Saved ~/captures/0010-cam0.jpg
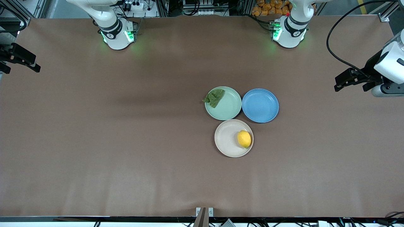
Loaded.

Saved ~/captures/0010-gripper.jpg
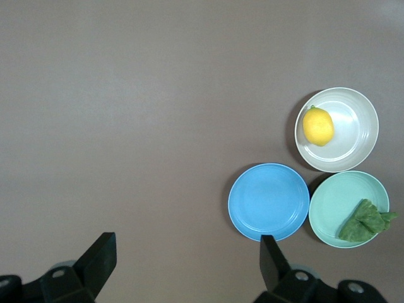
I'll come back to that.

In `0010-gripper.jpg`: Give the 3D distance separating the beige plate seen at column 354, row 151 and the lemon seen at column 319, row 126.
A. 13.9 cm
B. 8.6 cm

A

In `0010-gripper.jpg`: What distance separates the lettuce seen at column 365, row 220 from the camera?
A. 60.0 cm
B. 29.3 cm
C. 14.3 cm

A

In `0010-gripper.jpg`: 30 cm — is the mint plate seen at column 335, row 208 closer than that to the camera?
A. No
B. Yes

A

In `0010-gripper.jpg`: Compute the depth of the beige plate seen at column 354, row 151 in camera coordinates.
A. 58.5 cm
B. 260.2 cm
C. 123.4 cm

A

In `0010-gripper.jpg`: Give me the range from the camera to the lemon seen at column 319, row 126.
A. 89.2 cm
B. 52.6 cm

B

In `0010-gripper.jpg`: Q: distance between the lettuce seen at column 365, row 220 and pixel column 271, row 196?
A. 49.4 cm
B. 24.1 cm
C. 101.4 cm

B

